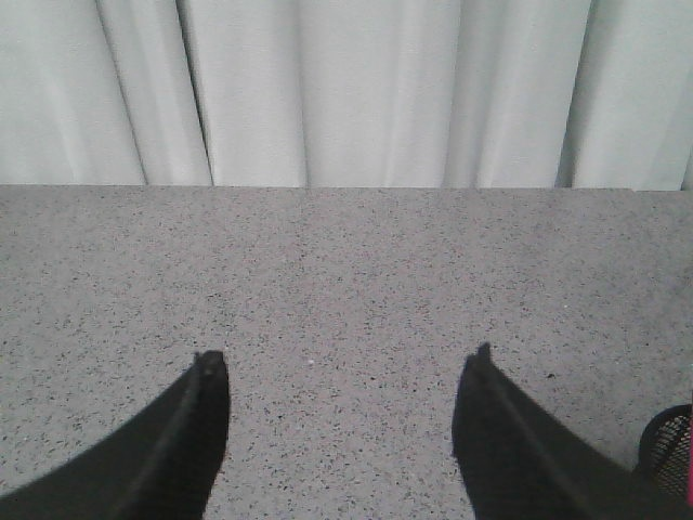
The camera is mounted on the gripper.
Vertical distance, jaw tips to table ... 22 cm
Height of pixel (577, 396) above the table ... 0 cm
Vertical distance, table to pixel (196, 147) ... 5 cm
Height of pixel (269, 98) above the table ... 10 cm
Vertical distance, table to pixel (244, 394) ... 0 cm
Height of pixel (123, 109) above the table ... 9 cm
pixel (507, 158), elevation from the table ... 4 cm
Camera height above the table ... 32 cm
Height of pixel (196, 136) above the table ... 6 cm
